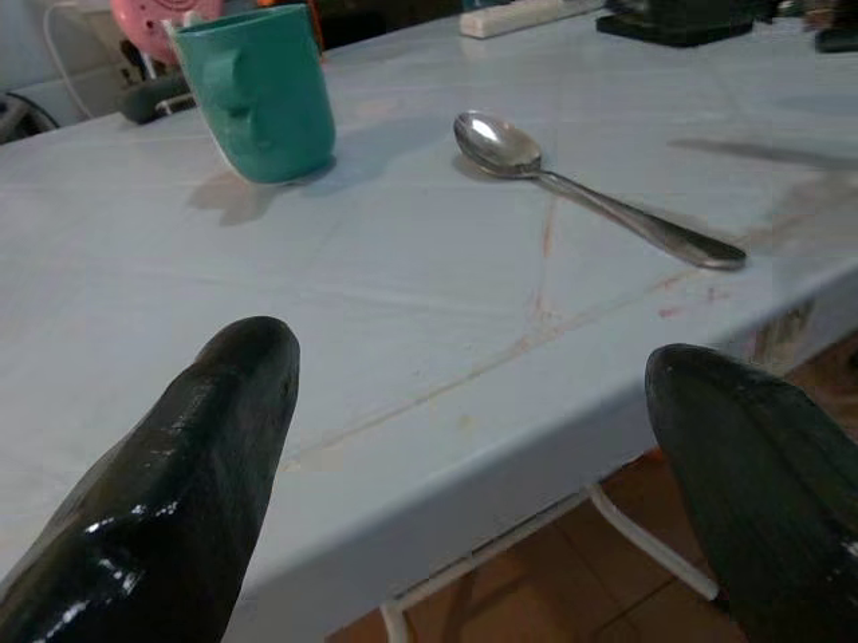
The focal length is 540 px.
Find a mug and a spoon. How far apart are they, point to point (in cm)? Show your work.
Mug: at (263, 89), depth ≈ 30.2 cm
Spoon: at (589, 200), depth ≈ 26.5 cm
Difference in the image plane ≈ 18.6 cm
Depth difference = 30.2 - 26.5 = 3.7 cm
Distance = √(difference in the image plane² + depth difference²) = √(18.6² + 3.7²) = 19.0 cm
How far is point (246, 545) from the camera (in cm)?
7.8
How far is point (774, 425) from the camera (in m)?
0.067
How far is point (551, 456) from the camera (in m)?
0.165
